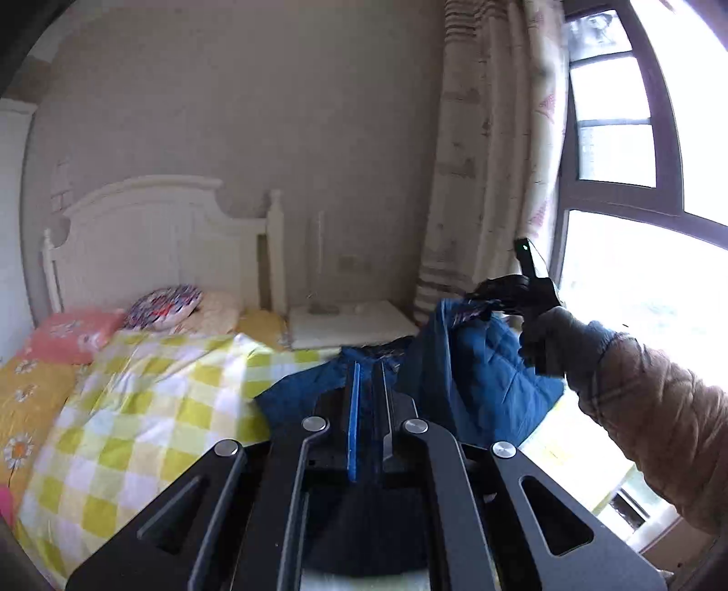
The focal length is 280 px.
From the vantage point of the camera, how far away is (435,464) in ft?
0.207

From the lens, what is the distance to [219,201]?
1102mm

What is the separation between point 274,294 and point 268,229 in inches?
12.04

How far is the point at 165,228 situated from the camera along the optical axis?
103.2 cm

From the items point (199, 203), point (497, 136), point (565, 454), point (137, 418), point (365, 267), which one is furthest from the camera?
point (365, 267)

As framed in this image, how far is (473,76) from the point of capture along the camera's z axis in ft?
2.954

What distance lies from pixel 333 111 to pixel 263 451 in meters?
1.402

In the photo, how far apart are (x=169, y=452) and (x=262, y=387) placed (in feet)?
0.814

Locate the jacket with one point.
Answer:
[478,378]

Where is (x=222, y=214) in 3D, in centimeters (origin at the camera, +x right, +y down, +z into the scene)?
(-64.8, -39.1, 110.4)

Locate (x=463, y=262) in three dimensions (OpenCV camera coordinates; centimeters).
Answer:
(40.2, -16.4, 111.9)

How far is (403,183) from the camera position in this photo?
4.287 feet

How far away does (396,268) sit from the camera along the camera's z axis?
56.88 inches

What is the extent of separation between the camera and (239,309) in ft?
3.936

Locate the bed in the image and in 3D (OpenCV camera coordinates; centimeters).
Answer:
(137, 409), at (-36.2, 17.0, 30.9)

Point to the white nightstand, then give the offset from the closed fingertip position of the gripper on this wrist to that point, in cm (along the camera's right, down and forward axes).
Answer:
[355,323], offset (-4.7, 5.6, 106.3)

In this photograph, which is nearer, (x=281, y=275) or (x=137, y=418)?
(x=137, y=418)

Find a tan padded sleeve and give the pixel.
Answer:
[655,423]

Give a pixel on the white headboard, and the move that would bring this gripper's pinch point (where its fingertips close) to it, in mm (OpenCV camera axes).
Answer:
[155, 246], offset (-997, -298, 906)

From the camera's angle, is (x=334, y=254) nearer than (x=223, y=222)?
No

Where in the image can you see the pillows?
(78, 332)

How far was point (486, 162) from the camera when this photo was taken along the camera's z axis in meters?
0.924

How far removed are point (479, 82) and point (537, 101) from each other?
17.71 inches
